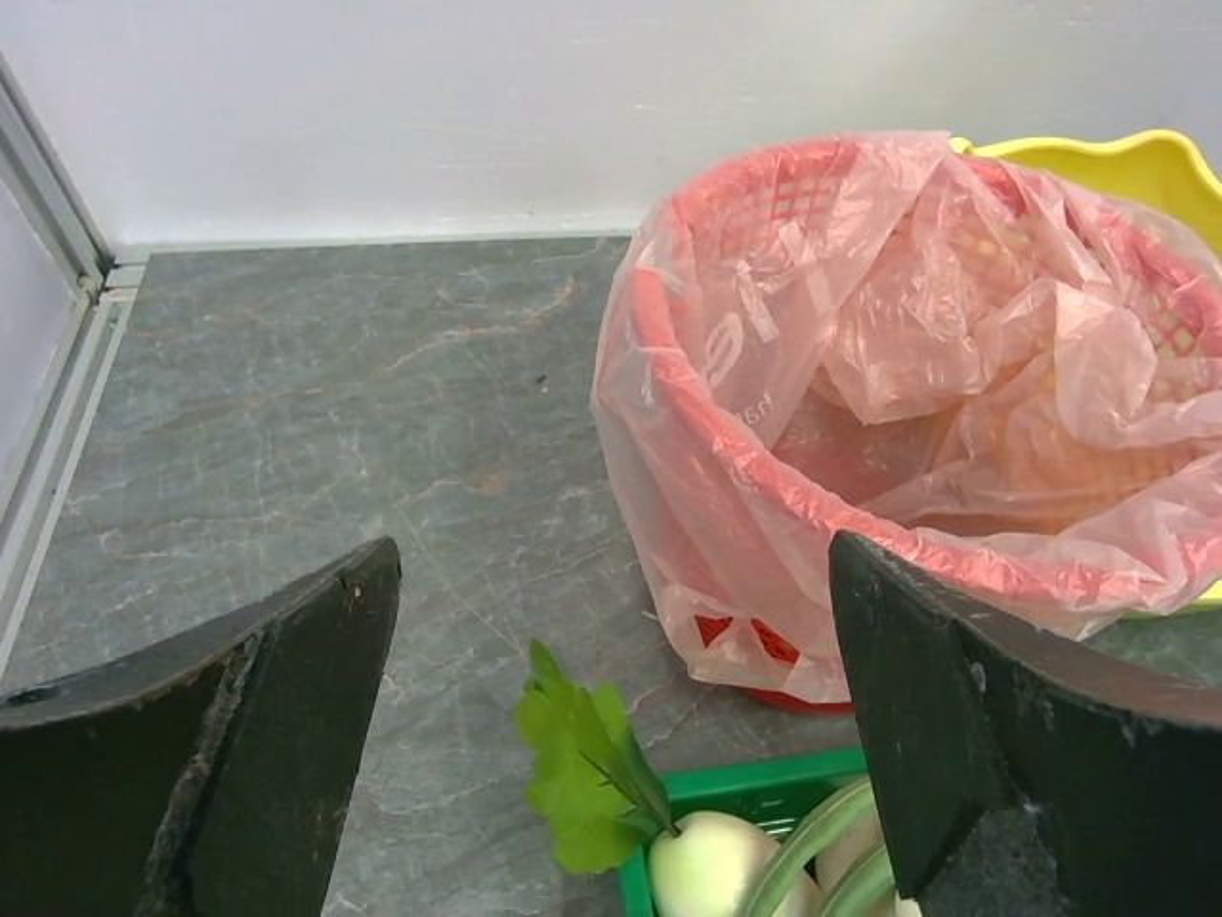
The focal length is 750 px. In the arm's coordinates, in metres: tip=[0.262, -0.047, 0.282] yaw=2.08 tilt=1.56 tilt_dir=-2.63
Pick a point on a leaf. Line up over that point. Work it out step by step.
Leaf: at (596, 791)
Going straight down, the gripper lands at: (587, 800)
Error right in the picture ~ 0.003 m
Error up in the picture ~ 0.004 m
Picture right, in the arm's axes = (cos(yaw), sin(yaw)) = (cos(2.08), sin(2.08)) = (-0.487, 0.873)
Picture up, in the arm's axes = (-sin(yaw), cos(yaw)) = (-0.873, -0.487)
Move = error right * picture right + error up * picture up = 0.003 * (-0.487, 0.873) + 0.004 * (-0.873, -0.487) = (-0.005, 0.001) m
Goal = tip + move = (0.262, -0.047) + (-0.005, 0.001) = (0.257, -0.046) m
Distance to move = sqrt((-0.005)**2 + 0.001**2) = 0.005 m
Already lined up (within 0.02 m)? 0.005 < 0.02, so yes
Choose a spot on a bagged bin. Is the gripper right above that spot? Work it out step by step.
Bagged bin: at (905, 342)
Going straight down, the gripper lands at: (587, 800)
Error right in the picture ~ 0.149 m
Error up in the picture ~ 0.197 m
Picture right, in the arm's axes = (cos(yaw), sin(yaw)) = (cos(2.08), sin(2.08)) = (-0.487, 0.873)
Picture up, in the arm's axes = (-sin(yaw), cos(yaw)) = (-0.873, -0.487)
Move = error right * picture right + error up * picture up = 0.149 * (-0.487, 0.873) + 0.197 * (-0.873, -0.487) = (-0.245, 0.034) m
Goal = tip + move = (0.262, -0.047) + (-0.245, 0.034) = (0.017, -0.013) m
Distance to move = sqrt((-0.245)**2 + 0.034**2) = 0.247 m
Lined up (within 0.02 m)? 0.247 >= 0.02, so no
